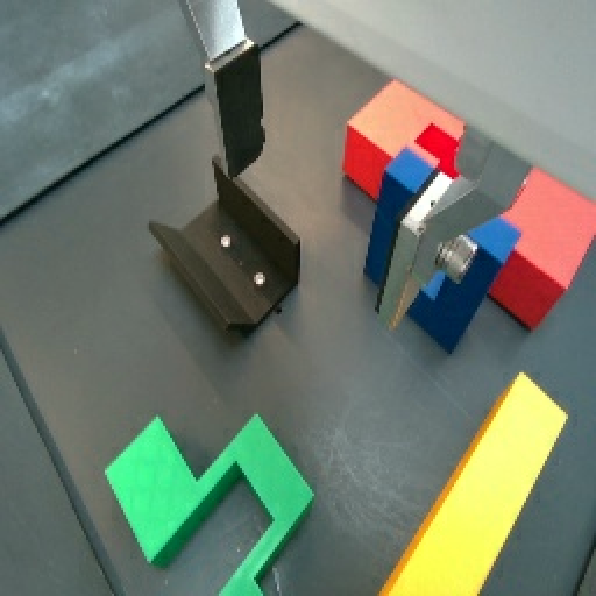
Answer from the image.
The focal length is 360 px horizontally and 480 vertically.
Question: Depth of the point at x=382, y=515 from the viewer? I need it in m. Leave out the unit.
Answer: 0.269

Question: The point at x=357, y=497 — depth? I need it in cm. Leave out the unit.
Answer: 27.5

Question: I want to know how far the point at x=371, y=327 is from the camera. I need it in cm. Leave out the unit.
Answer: 33.7

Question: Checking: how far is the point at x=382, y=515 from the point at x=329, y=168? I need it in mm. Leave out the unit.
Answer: 286

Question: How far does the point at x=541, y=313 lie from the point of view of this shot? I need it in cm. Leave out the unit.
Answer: 31.3

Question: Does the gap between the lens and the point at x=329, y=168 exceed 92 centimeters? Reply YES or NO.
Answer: NO

